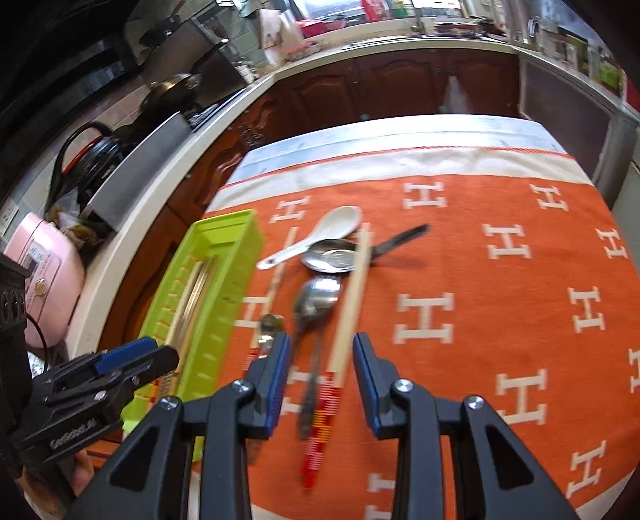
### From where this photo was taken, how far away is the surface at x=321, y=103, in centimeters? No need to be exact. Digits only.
89

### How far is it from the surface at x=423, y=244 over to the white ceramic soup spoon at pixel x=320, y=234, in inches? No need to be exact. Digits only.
4

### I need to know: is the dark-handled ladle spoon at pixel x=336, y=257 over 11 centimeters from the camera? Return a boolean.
True

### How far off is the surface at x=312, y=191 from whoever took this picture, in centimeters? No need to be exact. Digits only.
32

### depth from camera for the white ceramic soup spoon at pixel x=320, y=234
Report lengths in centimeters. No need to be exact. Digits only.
26

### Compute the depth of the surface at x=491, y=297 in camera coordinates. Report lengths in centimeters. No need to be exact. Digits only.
17

